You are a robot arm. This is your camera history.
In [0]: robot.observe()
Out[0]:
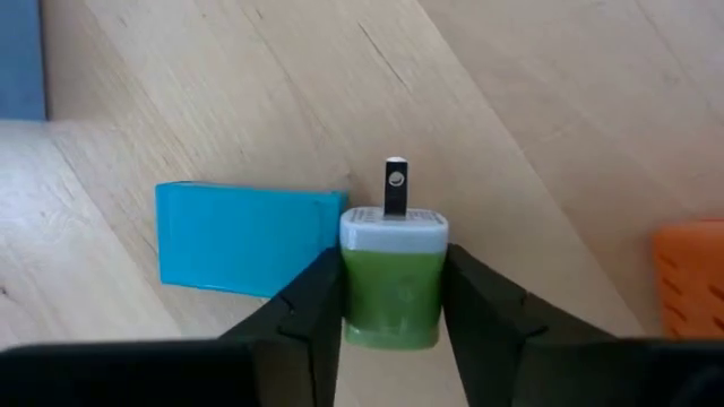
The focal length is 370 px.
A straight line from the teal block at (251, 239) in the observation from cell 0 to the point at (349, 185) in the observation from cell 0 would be 1.4 inches long.
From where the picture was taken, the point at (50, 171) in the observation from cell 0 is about 5.8 inches away.
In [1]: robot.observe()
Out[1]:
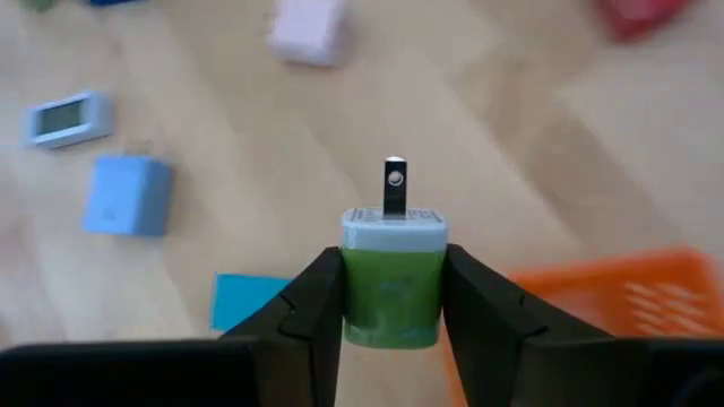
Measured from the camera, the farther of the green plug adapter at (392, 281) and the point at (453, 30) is the point at (453, 30).
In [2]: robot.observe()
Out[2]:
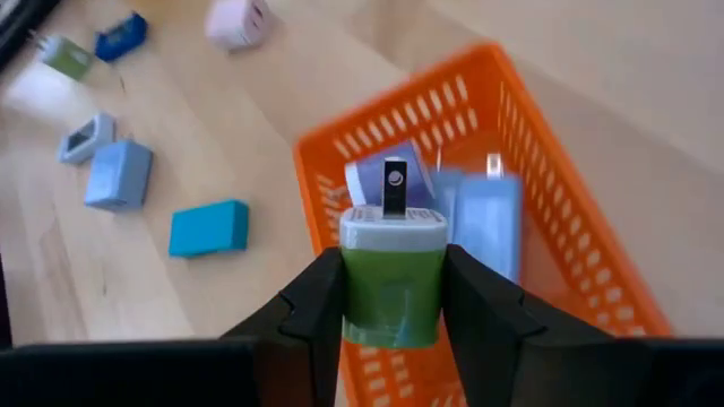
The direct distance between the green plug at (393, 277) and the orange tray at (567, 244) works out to 4.1 inches.
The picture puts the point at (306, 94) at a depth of 11.2 inches.
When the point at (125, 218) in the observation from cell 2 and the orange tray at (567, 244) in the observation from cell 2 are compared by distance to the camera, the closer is the orange tray at (567, 244) in the observation from cell 2.
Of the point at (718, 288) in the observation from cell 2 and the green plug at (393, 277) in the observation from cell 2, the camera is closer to the green plug at (393, 277) in the observation from cell 2.
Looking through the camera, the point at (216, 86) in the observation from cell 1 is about 11.0 inches away.
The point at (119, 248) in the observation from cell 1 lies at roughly 10.8 inches from the camera.
